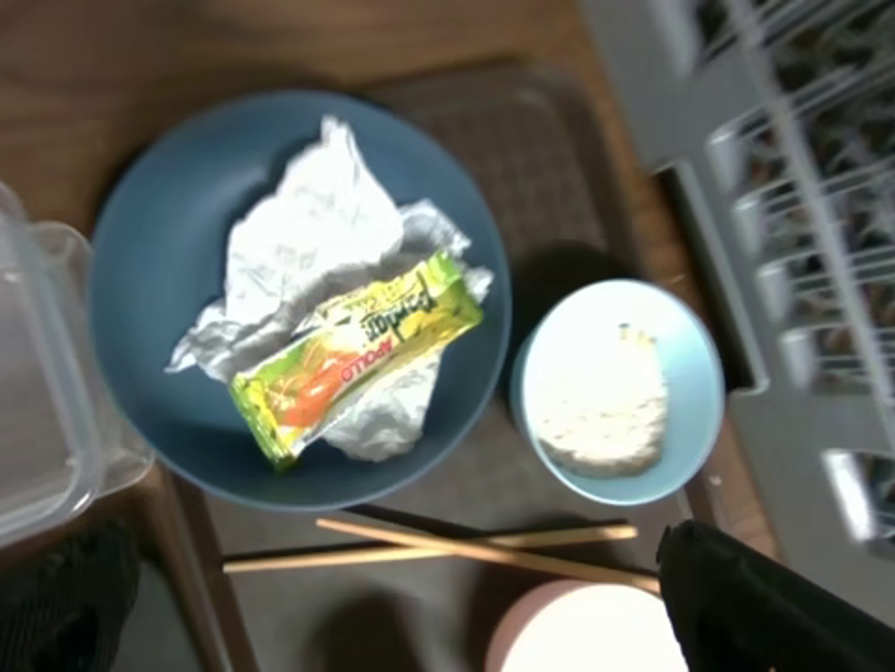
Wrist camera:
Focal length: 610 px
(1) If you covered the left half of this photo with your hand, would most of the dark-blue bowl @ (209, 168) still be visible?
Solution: no
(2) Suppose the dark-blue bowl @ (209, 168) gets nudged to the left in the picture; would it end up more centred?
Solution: no
